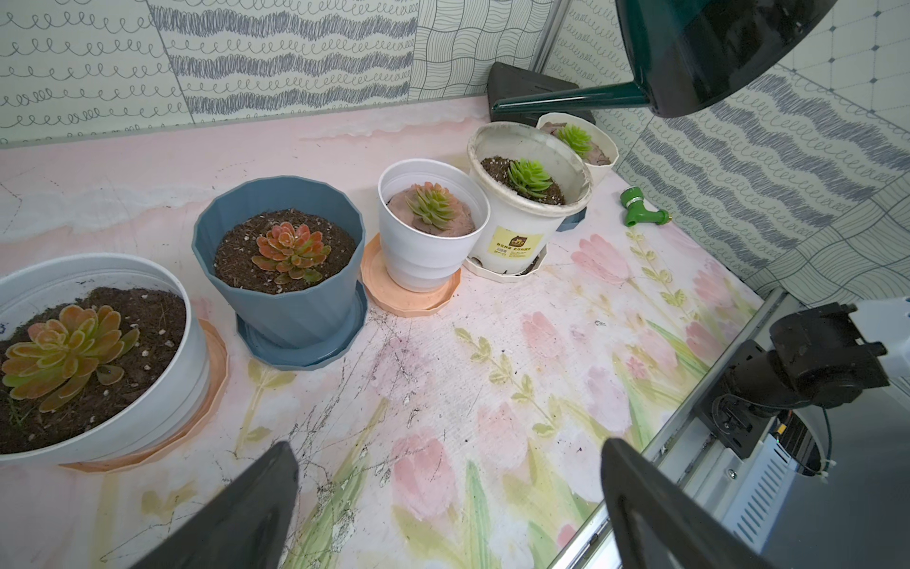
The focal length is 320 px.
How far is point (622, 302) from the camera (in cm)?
50.4
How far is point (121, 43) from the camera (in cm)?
42.7
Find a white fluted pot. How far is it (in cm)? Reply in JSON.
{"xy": [606, 148], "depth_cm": 53.1}
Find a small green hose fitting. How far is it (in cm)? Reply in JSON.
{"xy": [641, 209], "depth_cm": 62.7}
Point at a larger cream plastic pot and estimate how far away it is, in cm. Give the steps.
Location: (530, 231)
Edges: (529, 127), (533, 261)
Apparent span = sqrt((533 - 529)^2 + (261 - 127)^2) = 134 px
Actual span: about 18.0 cm
Depth = focal length * actual span / apparent span = 320 * 18.0 / 134 = 43.0 cm
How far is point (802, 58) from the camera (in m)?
0.512
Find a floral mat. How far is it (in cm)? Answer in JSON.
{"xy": [492, 370], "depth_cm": 38.9}
